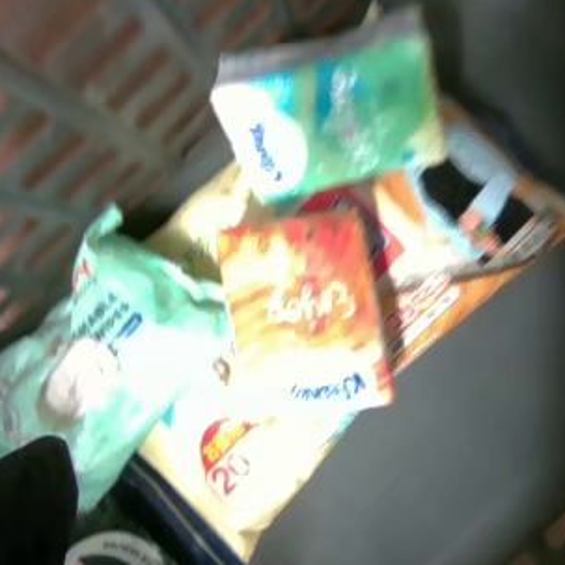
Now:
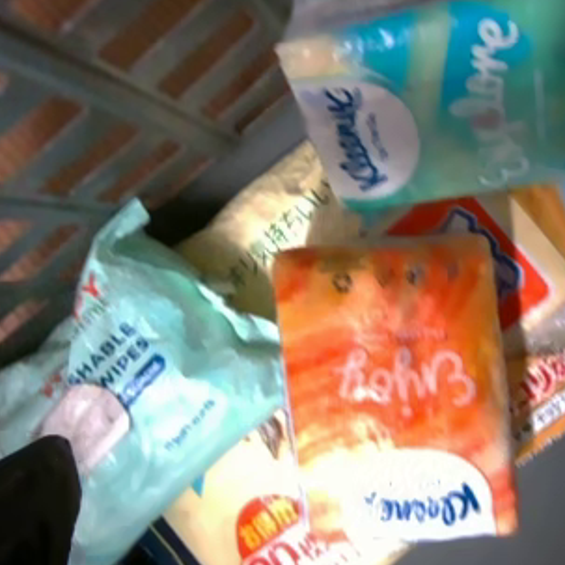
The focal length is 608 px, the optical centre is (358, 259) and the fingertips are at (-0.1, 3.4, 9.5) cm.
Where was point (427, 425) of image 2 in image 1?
[326, 333]
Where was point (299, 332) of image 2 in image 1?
[237, 281]
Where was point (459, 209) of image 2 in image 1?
[341, 196]
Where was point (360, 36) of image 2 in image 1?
[263, 83]
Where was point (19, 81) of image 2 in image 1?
[53, 123]
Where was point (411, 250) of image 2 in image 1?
[307, 221]
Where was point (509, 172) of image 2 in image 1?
[365, 167]
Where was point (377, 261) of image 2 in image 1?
[285, 229]
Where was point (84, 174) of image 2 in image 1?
[78, 189]
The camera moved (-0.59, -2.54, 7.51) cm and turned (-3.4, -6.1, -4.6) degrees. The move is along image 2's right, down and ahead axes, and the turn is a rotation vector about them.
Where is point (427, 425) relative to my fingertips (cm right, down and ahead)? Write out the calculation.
Match in image 1: (326, 333)
Lens distortion: small
Without the rotation = (326, 333) rotated by (3.4, 6.1, 4.6) degrees = (386, 296)
Parallax in y = 296 - 425 = -129 px
Pixels from centre = 296 - 259 = 37 px
Depth = (focal length × move down - pixels from centre × move ahead) / parallax = (608 × (-2.54) - 37 × 7.51) / (-129) = (-1544.32 - 277.87) / (-129) = -1822.19 / (-129) = 14.1 cm
Right of the camera = (x - centre x) × depth / focal length = (427 - 358) × 14.1 / 608 = 1.6 cm
Down from the camera = (y - centre y) × depth / focal length = (425 - 259) × 14.1 / 608 = 3.8 cm
From the fingertips = (right, down, depth) - fingertips = (1.6, 3.8, 14.1) - (-0.1, 3.4, 9.5) = (1.7, 0.4, 4.6) cm
Between the fingers? no
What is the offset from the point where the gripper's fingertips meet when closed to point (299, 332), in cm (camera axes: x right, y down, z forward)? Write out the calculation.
Match in image 1: (237, 281)
Lens distortion: small
Without the rotation = (237, 281) rotated by (3.4, 6.1, 4.6) degrees = (303, 238)
Parallax in y = 238 - 332 = -94 px
Pixels from centre = 238 - 259 = -21 px
Depth = (focal length × move down - pixels from centre × move ahead) / parallax = (608 × (-2.54) - (-21) × 7.51) / (-94) = (-1544.32 - (-157.71)) / (-94) = -1386.61 / (-94) = 14.8 cm
Right of the camera = (x - centre x) × depth / focal length = (299 - 358) × 14.8 / 608 = -1.4 cm
Down from the camera = (y - centre y) × depth / focal length = (332 - 259) × 14.8 / 608 = 1.8 cm
From the fingertips = (right, down, depth) - fingertips = (-1.4, 1.8, 14.8) - (-0.1, 3.4, 9.5) = (-1.3, -1.6, 5.3) cm
Between the fingers? no
